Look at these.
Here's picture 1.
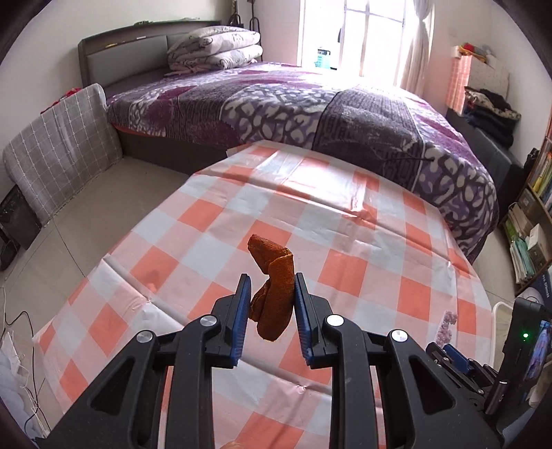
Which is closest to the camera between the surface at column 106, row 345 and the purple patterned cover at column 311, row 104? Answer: the surface at column 106, row 345
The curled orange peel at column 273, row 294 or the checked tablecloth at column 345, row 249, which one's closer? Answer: the curled orange peel
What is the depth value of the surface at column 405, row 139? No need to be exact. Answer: 38 centimeters
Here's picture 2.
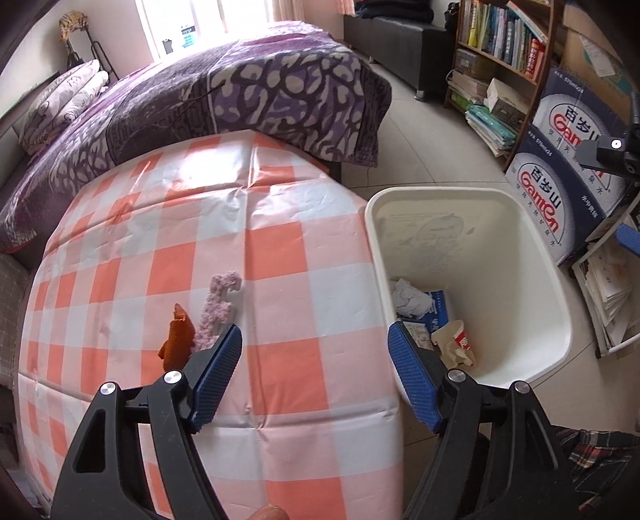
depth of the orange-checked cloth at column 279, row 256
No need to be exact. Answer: 21 centimeters
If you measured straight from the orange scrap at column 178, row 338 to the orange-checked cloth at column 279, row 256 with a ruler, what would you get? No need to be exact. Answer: 11 centimeters
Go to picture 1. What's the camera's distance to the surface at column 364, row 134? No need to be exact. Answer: 41 centimeters
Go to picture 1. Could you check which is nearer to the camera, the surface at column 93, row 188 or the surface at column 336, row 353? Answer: the surface at column 336, row 353
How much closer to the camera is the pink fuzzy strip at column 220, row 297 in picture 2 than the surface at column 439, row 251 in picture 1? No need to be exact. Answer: 9 centimeters
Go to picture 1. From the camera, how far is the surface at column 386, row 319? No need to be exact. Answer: 21 centimeters
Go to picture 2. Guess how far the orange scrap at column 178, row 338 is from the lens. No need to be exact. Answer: 16 centimeters
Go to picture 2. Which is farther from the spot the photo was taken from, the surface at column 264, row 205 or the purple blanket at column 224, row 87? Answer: the purple blanket at column 224, row 87
